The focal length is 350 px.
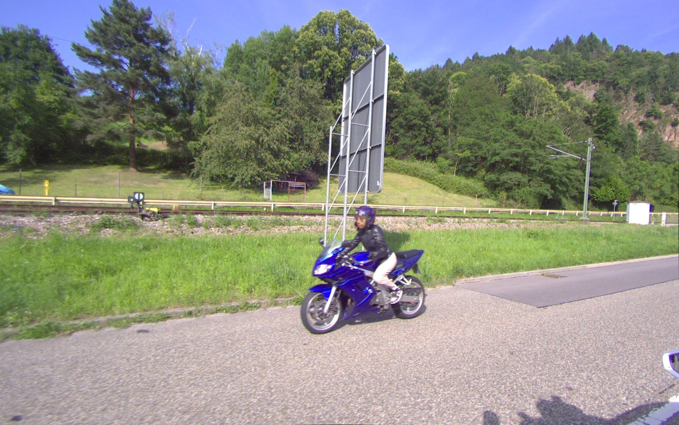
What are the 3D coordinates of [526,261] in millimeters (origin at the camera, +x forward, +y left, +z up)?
(9824, -5196, -1247)

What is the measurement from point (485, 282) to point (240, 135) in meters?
30.0

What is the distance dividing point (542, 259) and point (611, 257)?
358 cm

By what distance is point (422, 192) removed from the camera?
154ft

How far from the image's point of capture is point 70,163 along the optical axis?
37.5 meters

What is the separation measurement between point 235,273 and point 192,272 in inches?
28.5

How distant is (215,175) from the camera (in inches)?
1607

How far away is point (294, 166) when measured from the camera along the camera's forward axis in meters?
41.8

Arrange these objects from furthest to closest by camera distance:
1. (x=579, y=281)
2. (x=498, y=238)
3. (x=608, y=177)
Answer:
(x=608, y=177) > (x=498, y=238) > (x=579, y=281)

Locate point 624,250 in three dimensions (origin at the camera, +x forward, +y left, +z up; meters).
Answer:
(13.00, -10.54, -1.26)

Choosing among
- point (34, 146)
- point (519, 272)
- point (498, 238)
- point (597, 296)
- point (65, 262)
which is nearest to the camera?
point (65, 262)

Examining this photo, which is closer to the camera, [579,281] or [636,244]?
[579,281]

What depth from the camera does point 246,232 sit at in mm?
10502

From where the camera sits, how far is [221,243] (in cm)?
876

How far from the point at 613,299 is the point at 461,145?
177 ft

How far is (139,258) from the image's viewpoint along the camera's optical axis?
22.9 feet

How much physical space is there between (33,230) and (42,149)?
38.6 m

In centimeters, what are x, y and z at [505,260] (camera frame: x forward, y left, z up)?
(968, -455, -121)

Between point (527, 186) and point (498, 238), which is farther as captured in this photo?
point (527, 186)

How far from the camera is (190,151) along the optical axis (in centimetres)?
3871

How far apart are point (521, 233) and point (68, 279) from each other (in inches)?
627

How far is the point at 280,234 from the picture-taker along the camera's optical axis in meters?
10.6

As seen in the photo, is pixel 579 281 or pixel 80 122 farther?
pixel 80 122
